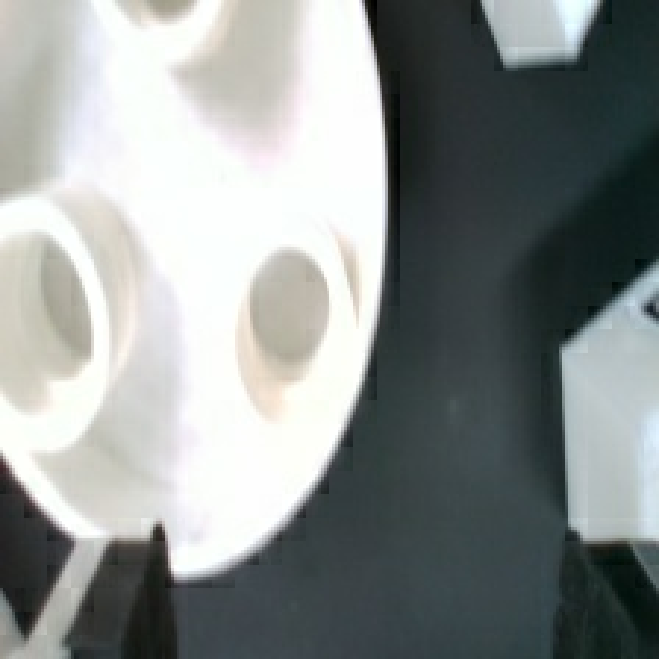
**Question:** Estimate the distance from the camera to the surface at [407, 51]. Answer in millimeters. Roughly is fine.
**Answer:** Roughly 133 mm from the viewpoint.

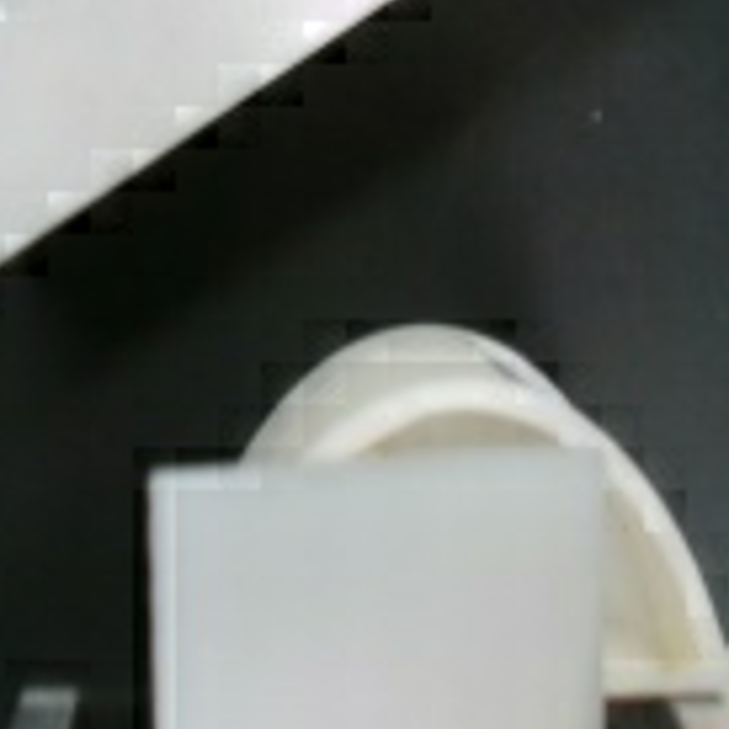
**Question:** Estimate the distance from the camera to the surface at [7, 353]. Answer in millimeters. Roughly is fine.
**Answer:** Roughly 153 mm from the viewpoint.

